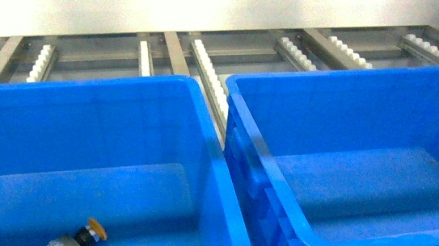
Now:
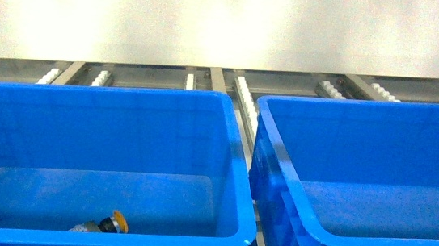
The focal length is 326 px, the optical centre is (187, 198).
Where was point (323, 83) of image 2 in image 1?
[282, 40]
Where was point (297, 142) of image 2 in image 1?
[269, 119]
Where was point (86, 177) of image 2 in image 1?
[49, 180]
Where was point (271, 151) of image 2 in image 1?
[248, 142]
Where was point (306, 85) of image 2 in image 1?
[264, 43]
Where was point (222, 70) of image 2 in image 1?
[177, 34]
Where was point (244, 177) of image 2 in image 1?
[228, 183]
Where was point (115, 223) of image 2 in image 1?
[92, 233]
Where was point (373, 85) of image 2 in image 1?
[331, 39]
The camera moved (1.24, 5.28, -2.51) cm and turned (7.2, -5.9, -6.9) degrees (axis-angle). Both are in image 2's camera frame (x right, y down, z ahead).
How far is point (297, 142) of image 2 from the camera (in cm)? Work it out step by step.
Same point in image 1: (269, 119)
Lens distortion: small
Corrected for the turn = (269, 119) rotated by (-7.2, 5.9, 6.9) degrees = (310, 172)
Shift in y = 172 − 142 = 30 px
Pixels from centre = 172 − 198 = -26 px
Depth = (focal length × move down − pixels from centre × move ahead) ÷ shift = (326 × 5.28 − (-26) × (-2.51)) ÷ 30 = (1721.28 − 65.26) ÷ 30 = 1656.02 ÷ 30 = 55.2 cm
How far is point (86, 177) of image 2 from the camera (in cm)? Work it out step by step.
Same point in image 1: (49, 180)
Lens distortion: small
Corrected for the turn = (49, 180) rotated by (-7.2, 5.9, 6.9) degrees = (88, 207)
Shift in y = 207 − 177 = 30 px
Pixels from centre = 207 − 198 = 9 px
Depth = (focal length × move down − pixels from centre × move ahead) ÷ shift = (326 × 5.28 − 9 × (-2.51)) ÷ 30 = (1721.28 − (-22.59)) ÷ 30 = 1743.87 ÷ 30 = 58.1 cm
